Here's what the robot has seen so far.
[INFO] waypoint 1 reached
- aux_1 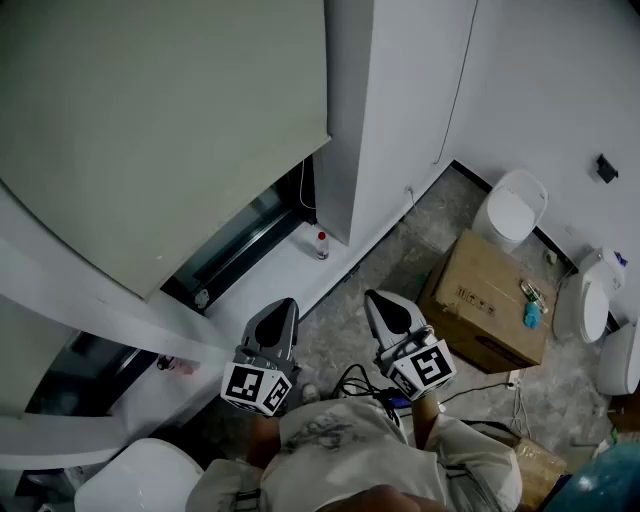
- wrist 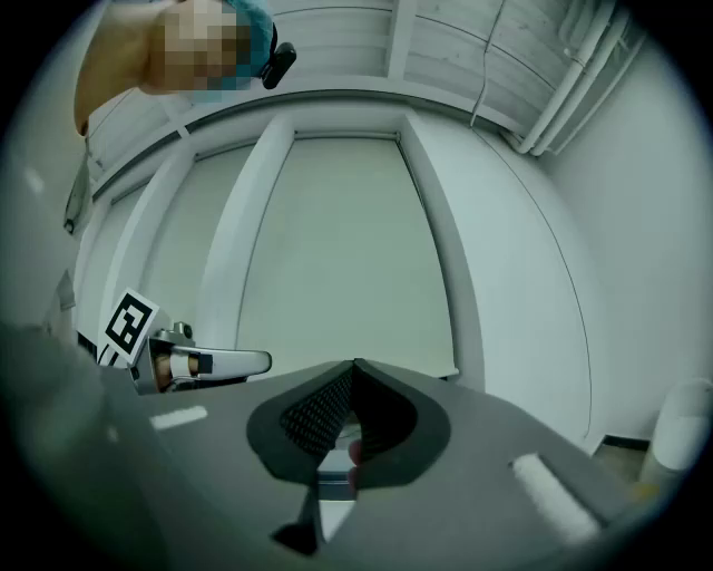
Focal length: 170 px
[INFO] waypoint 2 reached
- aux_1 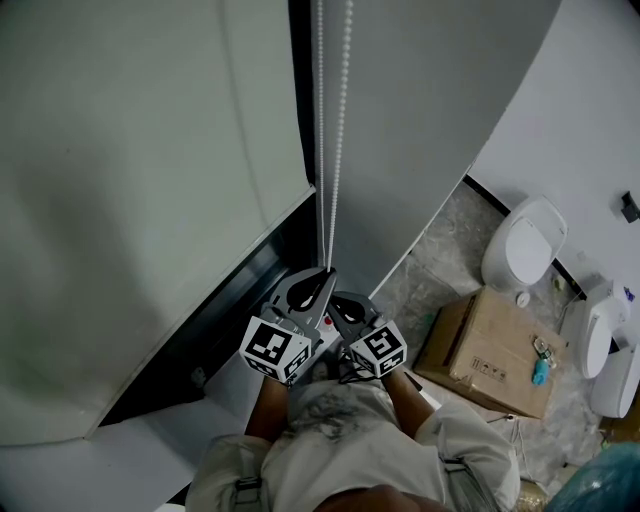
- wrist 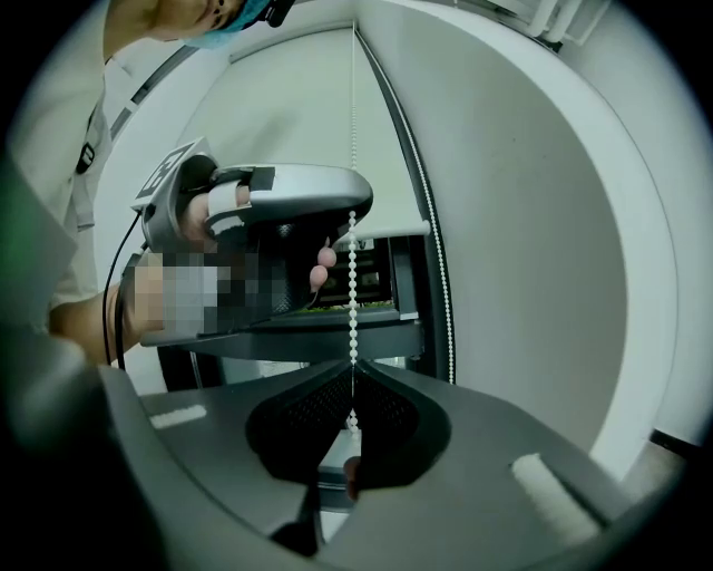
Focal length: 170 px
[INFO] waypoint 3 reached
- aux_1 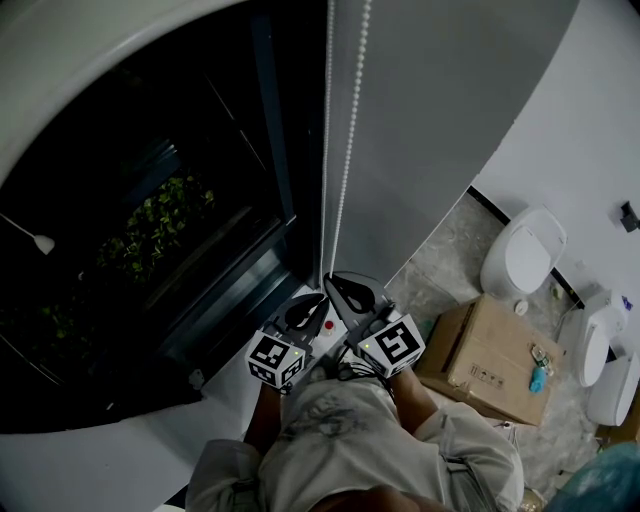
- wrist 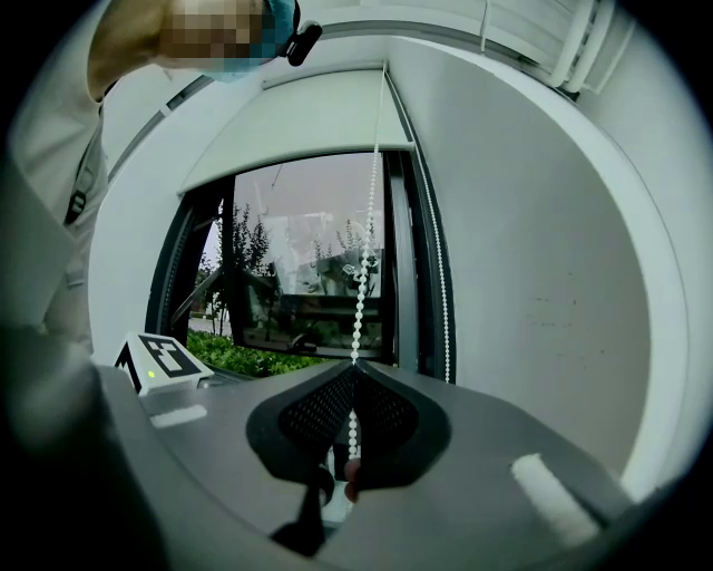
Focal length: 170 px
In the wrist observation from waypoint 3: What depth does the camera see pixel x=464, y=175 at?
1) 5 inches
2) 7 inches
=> 2
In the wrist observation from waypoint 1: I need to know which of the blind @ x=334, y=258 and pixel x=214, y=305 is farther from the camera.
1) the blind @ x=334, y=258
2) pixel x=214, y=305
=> 1
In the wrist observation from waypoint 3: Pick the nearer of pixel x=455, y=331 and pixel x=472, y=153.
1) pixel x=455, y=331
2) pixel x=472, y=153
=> 2
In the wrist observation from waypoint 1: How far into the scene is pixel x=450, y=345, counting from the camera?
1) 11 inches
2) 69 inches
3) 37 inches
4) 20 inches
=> 4
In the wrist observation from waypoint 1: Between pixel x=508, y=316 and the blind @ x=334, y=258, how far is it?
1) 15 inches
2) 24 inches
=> 2
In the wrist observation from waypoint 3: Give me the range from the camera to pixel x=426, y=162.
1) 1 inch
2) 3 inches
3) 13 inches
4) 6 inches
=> 3
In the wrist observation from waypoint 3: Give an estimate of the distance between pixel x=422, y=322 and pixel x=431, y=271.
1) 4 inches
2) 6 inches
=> 1
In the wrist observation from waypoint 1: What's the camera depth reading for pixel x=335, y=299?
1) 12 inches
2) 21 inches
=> 2
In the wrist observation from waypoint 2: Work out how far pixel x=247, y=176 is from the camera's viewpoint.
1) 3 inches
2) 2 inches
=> 1
